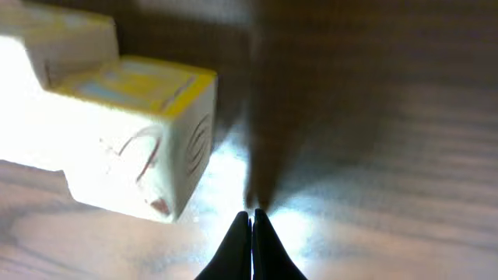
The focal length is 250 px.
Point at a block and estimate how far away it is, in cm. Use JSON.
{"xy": [135, 120], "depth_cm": 5.1}
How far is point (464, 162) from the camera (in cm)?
7.1
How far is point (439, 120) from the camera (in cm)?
6.7
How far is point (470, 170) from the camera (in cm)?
7.3
